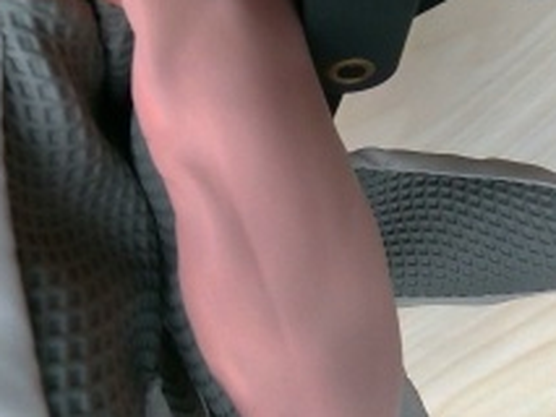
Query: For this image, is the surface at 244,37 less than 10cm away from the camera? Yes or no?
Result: yes
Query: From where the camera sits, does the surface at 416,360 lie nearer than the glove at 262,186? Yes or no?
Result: no
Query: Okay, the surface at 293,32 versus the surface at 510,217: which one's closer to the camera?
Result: surface at 293,32
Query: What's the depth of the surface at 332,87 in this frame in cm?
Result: 8.1
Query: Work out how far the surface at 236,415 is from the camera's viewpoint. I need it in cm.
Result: 6.2
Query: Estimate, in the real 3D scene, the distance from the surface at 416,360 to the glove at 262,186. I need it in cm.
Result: 24.6
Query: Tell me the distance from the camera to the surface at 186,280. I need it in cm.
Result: 6.1
